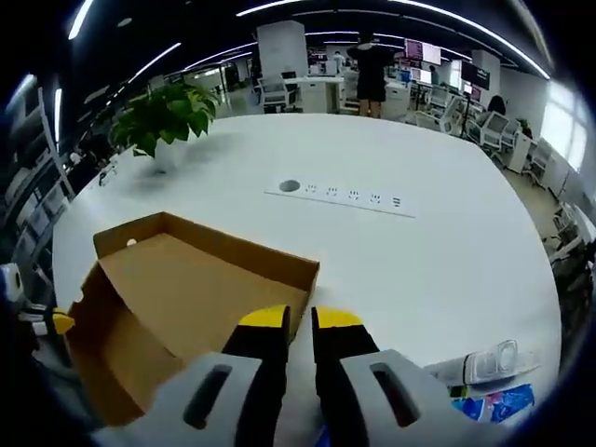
Range to pixel (x=429, y=136)? Round it. 0.59 m
Please determine how far apart the potted plant at (x=163, y=116) and pixel (x=408, y=343) are. Round it. 0.71 m
Is pixel (x=408, y=343) less than 0.1 m out from the lens? Reply YES or NO. NO
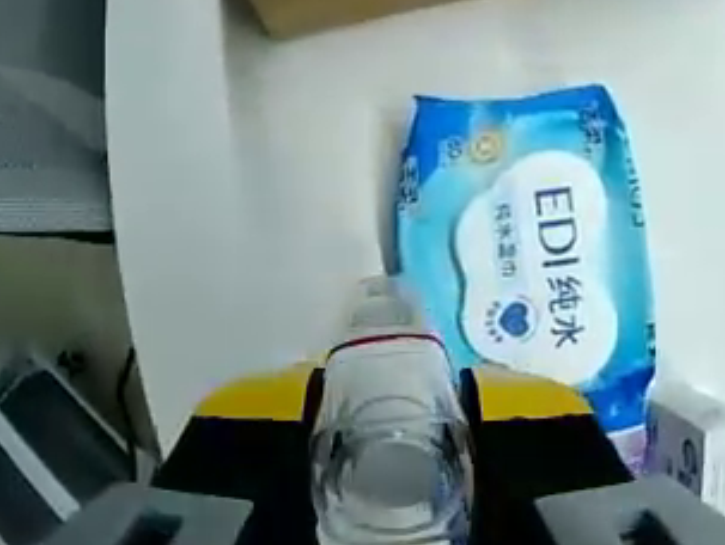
Range to the small white carton at (x=692, y=438)? Round it. 0.20 m
Please determine how far apart the small white carton at (x=692, y=438) and the blue wet-wipe pack at (x=527, y=254) are. Round it. 0.13 m
Is pixel (x=39, y=132) less than 0.5 m out from the lens? Reply YES or NO. YES
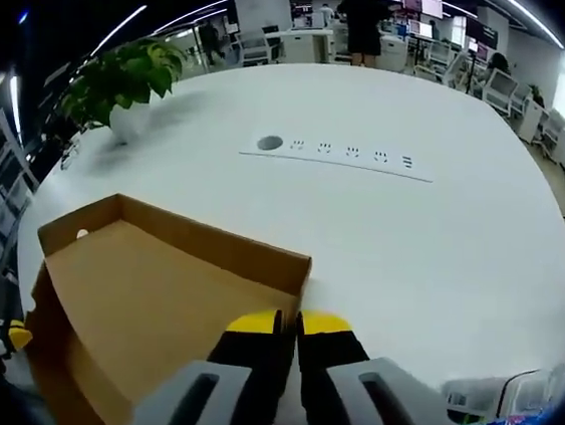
Range to the socket strip at (x=347, y=152)? Round it. 0.29 m
Please determine how far apart the socket strip at (x=347, y=152) and pixel (x=108, y=223) are. Round it. 0.37 m
Is pixel (x=163, y=276) less than 0.3 m out from the lens? Reply YES or NO. YES
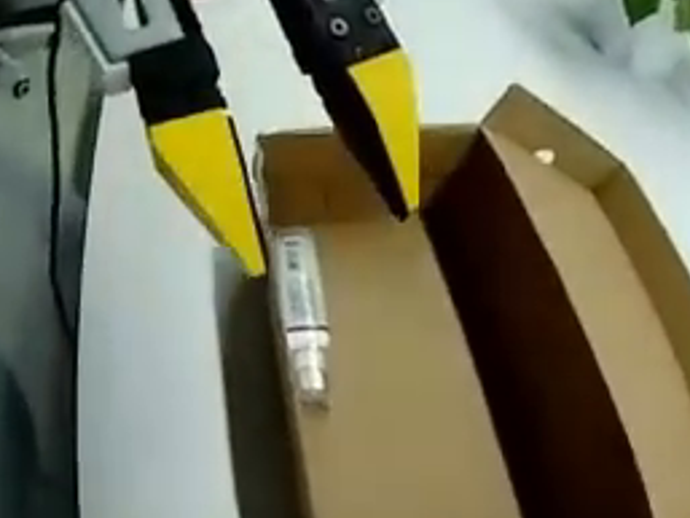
Range to the counter at (x=549, y=38)? Round it. 0.68 m
Please determine how far apart the counter at (x=549, y=38) and pixel (x=406, y=73) are. Round it. 0.62 m
Is pixel (x=202, y=256) less than 0.3 m out from the lens? Reply YES or NO. NO
